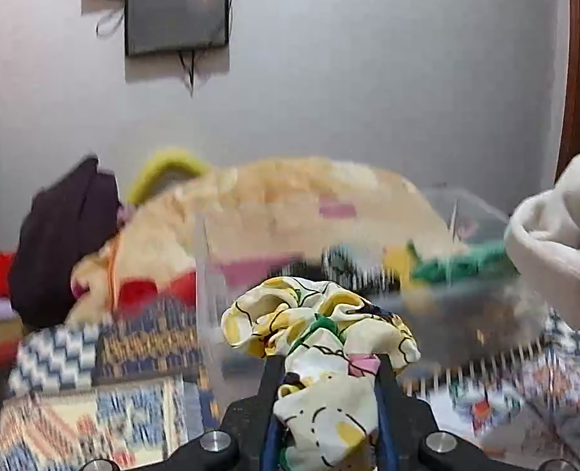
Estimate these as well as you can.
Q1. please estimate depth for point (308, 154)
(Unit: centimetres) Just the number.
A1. 169.1

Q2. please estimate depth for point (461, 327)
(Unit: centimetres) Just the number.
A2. 22.8

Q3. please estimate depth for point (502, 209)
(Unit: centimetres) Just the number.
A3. 211.2

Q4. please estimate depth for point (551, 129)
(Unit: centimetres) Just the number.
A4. 196.4

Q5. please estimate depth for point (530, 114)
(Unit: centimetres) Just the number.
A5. 189.7

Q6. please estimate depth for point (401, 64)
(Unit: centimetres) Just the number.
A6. 162.3

